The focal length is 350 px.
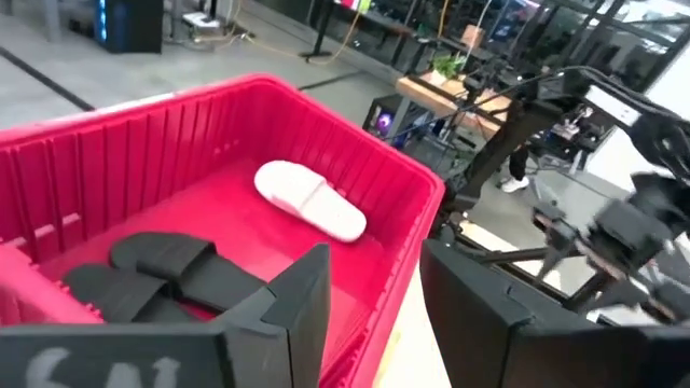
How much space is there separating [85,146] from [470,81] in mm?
2262

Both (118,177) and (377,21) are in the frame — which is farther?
(377,21)

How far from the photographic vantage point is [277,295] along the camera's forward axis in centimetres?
7.0

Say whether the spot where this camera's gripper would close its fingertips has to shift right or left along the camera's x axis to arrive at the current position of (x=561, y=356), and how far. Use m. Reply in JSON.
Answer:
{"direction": "right", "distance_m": 0.019}

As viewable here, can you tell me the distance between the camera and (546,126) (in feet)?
2.137

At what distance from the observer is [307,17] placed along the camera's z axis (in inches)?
221.84

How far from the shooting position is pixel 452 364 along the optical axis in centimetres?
8.3

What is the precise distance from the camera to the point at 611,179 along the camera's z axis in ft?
14.782

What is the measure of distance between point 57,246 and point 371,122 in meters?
3.087

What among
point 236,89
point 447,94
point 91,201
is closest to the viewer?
point 91,201

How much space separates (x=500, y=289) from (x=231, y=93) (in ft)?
2.137

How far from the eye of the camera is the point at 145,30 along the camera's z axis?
329.1 centimetres

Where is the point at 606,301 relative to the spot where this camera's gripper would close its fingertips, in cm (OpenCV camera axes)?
(29.6, 10.4, 29.8)

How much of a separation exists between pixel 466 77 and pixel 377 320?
232.7 centimetres

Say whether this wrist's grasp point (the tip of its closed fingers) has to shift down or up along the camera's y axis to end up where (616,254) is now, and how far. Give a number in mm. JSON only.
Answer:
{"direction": "down", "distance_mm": 49}

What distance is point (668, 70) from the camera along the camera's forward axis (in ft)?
13.325

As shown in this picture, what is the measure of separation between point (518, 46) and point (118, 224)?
158.28 inches

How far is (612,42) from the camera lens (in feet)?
12.997

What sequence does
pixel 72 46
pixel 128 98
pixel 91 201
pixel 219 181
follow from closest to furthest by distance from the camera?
1. pixel 91 201
2. pixel 219 181
3. pixel 128 98
4. pixel 72 46

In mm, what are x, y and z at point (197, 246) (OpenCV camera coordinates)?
(-222, 72, 516)

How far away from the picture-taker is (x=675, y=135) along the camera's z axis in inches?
16.17

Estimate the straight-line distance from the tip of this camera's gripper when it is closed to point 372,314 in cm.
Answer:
28.5

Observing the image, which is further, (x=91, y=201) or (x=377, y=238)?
(x=377, y=238)

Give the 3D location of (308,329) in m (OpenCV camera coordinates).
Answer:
(-0.008, 0.027, 0.072)

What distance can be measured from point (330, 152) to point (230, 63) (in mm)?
3719

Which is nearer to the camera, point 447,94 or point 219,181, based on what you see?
point 219,181

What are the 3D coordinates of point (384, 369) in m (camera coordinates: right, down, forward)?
(0.058, 0.269, 0.544)
